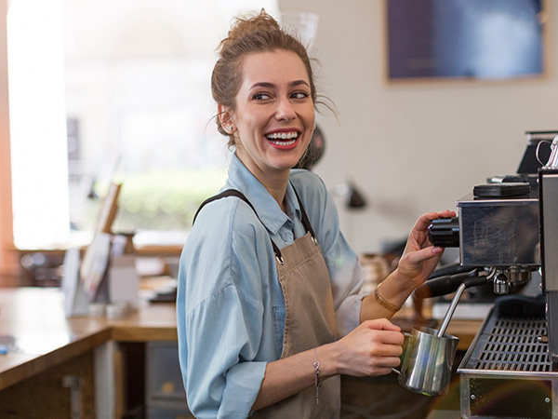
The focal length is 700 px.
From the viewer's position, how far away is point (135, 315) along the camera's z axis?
2.37 meters

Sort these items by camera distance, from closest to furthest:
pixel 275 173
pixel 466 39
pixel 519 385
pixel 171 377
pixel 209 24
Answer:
pixel 519 385
pixel 275 173
pixel 171 377
pixel 466 39
pixel 209 24

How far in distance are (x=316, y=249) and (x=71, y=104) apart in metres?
5.07

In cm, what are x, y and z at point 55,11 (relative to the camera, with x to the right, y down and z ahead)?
(-193, -170, 604)

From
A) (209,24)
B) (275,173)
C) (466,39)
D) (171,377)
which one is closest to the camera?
(275,173)

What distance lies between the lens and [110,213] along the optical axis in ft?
7.86

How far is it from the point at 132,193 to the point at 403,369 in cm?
510

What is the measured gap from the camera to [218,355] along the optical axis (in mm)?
1162

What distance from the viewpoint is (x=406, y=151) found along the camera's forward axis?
4.08 metres

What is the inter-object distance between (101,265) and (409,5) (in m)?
2.55

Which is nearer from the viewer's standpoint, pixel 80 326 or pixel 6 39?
pixel 80 326

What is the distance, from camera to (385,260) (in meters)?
2.48

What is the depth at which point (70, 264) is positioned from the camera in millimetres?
2406

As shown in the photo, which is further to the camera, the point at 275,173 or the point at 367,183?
the point at 367,183

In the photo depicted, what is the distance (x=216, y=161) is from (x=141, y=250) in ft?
12.9

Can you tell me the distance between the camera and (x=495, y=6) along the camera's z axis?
3.91 m

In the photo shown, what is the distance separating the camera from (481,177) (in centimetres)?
392

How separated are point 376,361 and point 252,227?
32 cm

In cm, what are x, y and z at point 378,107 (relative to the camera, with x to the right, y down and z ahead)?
(58, -60, 412)

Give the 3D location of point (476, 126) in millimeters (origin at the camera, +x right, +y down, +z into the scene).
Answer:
(1121, -472, 3972)

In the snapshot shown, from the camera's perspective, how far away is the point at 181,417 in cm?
217

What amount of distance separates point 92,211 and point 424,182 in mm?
3163
